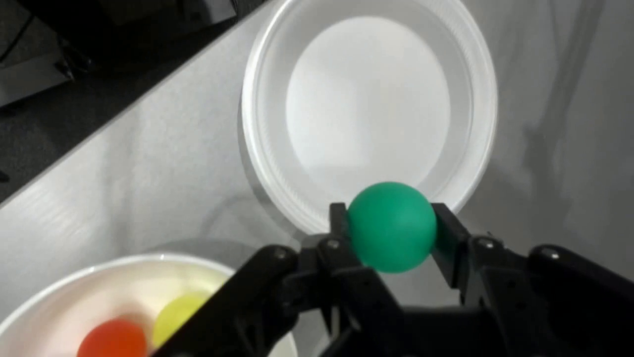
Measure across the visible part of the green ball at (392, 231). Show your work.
Physical size ≈ 3.7 cm
Opposite edges: (389, 182), (396, 272)
Apparent size = √((396 - 389)² + (272 - 182)²) = 90 px
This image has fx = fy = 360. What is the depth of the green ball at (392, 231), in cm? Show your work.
Distance from the camera = focal length · physical size / apparent size = 360 · 3.7 / 90 = 14.8 cm
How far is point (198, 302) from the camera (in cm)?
25.5
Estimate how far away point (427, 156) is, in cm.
33.0
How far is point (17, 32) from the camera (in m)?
0.829
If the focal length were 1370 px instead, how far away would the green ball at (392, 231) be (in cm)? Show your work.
Distance from the camera = focal length · physical size / apparent size = 1370 · 3.7 / 90 = 56.3 cm
